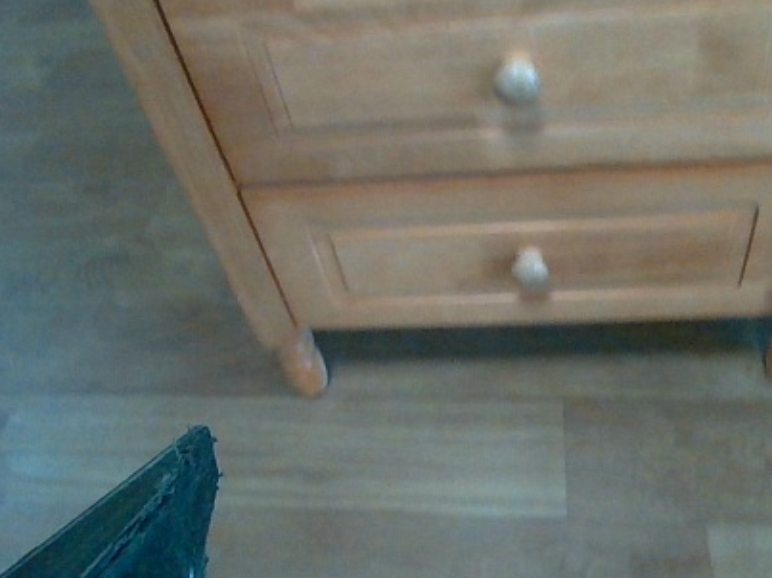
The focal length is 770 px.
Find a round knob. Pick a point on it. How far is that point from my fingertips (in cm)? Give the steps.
Where the fingertips would meet: pixel (511, 446), depth ≈ 10.0 cm
Round knob: pixel (516, 83), depth ≈ 41.2 cm
Ahead = object depth - fingertip depth = 41.2 - 10.0 = 31.2 cm
Right of the fingertips ≈ 2.7 cm
Down from the fingertips ≈ -12.6 cm
Straight-line distance = sqrt(ahead^2 + right^2 + down^2) = sqrt(31.2^2 + 2.7^2 + (-12.6)^2) = 33.8 cm
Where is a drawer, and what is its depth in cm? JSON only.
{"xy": [682, 242], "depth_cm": 51.2}
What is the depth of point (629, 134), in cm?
44.5
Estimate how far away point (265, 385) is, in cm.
71.5
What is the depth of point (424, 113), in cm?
44.3
